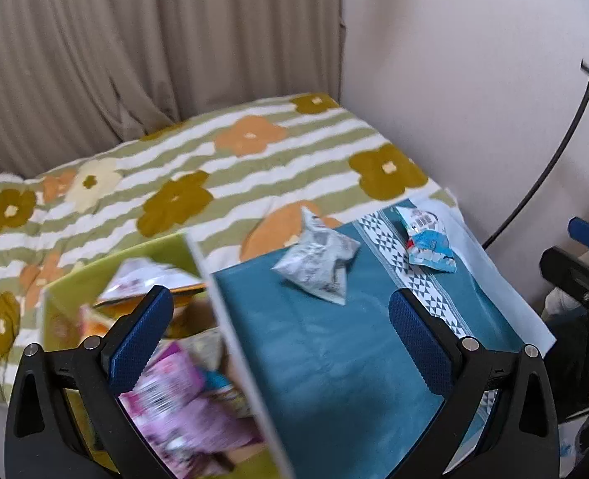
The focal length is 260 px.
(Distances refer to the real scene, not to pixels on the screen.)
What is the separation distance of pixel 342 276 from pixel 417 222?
0.525 feet

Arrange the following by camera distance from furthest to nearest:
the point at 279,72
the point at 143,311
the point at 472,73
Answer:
1. the point at 279,72
2. the point at 472,73
3. the point at 143,311

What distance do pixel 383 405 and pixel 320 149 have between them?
2.807 ft

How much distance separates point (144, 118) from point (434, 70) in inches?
48.92

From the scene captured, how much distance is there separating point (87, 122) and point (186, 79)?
0.537m

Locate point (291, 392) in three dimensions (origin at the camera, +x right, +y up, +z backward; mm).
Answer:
(-2, -200, -293)

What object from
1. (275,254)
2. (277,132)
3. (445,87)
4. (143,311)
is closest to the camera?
(143,311)

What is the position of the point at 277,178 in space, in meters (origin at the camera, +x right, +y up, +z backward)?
(-0.057, 0.201, -0.830)

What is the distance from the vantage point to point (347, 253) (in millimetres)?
365

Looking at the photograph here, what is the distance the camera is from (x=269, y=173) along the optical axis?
0.845 meters

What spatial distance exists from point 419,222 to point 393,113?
844mm

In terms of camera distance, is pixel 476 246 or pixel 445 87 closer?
pixel 476 246

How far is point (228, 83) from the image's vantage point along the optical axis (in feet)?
3.464

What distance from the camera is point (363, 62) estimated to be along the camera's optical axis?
3.287 ft

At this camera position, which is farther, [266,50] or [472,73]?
[266,50]

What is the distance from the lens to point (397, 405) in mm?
272

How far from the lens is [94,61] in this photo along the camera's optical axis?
62.8 cm

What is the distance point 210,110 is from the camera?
1.120 metres

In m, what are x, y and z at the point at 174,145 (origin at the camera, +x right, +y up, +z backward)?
(-0.500, 0.390, -0.935)

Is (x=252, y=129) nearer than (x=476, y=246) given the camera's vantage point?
No

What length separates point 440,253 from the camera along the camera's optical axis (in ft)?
1.245

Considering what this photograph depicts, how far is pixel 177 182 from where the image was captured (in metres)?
0.811

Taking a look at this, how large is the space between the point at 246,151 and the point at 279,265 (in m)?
0.682
